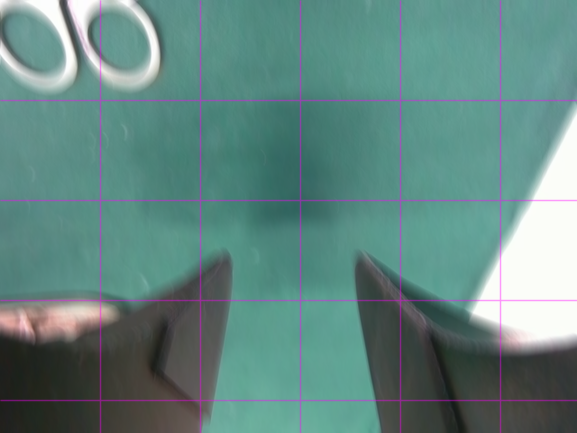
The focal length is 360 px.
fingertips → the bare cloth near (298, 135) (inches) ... 2
